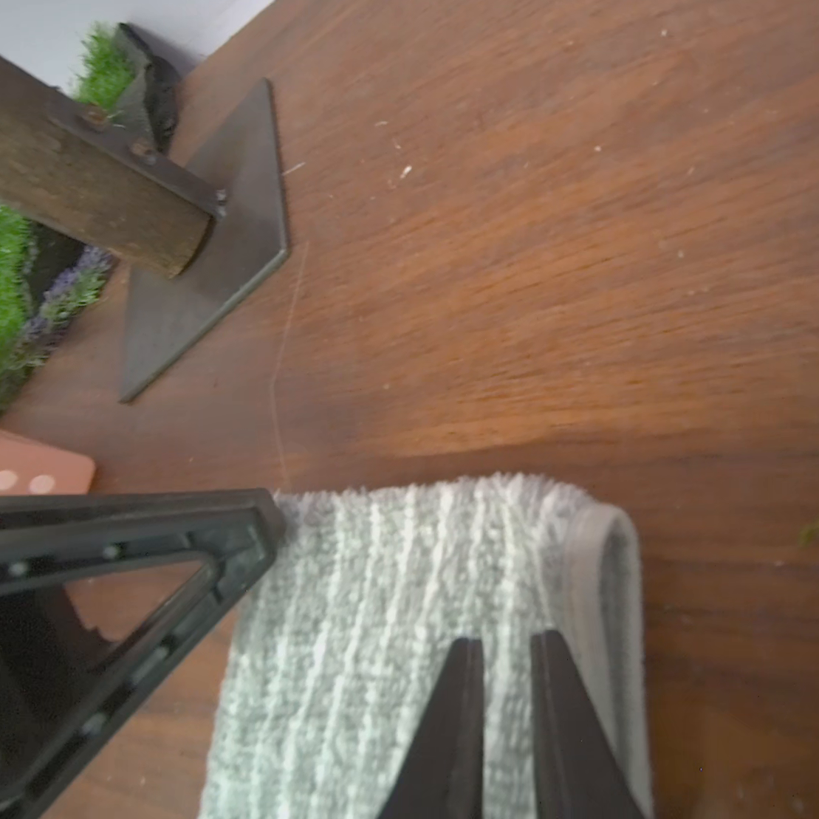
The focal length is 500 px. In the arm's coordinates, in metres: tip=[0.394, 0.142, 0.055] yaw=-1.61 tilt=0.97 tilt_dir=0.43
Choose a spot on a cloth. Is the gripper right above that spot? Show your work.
Cloth: pixel (495, 558)
Spot straight below the gripper: (529, 652)
Offset right in the picture ≈ -0.009 m
Offset up in the picture ≈ 0.018 m
Picture right, in the arm's axes = (cos(yaw), sin(yaw)) = (cos(-1.61), sin(-1.61)) = (-0.039, -0.999)
Picture up, in the arm's axes = (-sin(yaw), cos(yaw)) = (0.999, -0.039)
Move = offset right · picture right + offset up · picture up = -0.009 · (-0.039, -0.999) + 0.018 · (0.999, -0.039) = (0.018, 0.008) m
Target = tip + move = (0.394, 0.142) + (0.018, 0.008) = (0.412, 0.150) m
Length of the move = √(0.018² + 0.008²) = 0.01970 m
Lined up (within 0.02 m)? 0.01970 < 0.02, so yes
